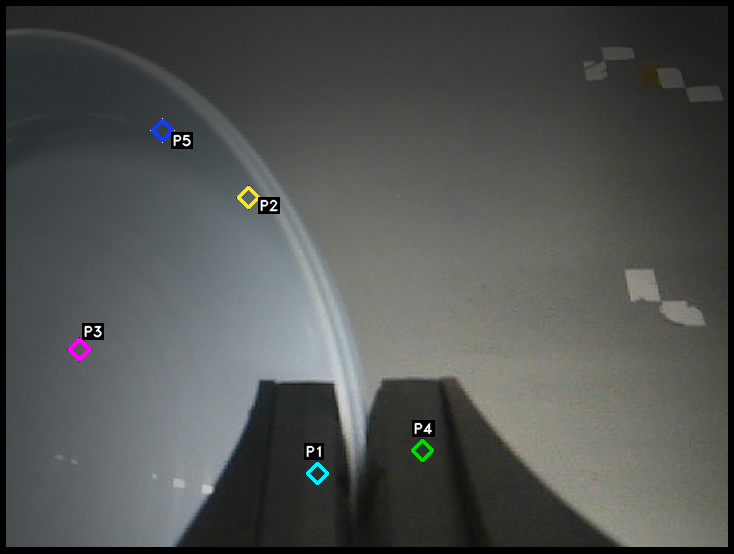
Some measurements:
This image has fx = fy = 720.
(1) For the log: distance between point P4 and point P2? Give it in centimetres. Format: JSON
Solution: {"value_cm": 6}
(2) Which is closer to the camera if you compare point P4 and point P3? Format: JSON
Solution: {"value": "point P4"}
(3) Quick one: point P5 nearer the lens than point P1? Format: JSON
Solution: {"value": false}
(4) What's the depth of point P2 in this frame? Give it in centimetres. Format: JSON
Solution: {"value_cm": 14}
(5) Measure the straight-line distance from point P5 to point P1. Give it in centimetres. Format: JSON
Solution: {"value_cm": 8}
